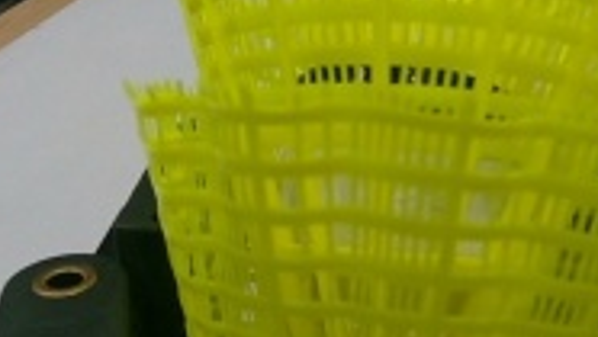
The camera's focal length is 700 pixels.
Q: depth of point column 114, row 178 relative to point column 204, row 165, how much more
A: 0.233 meters.
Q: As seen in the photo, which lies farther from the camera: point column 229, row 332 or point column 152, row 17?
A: Point column 152, row 17.
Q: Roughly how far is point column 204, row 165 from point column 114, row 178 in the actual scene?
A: 0.242 meters.
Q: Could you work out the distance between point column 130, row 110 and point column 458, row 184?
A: 0.300 meters.
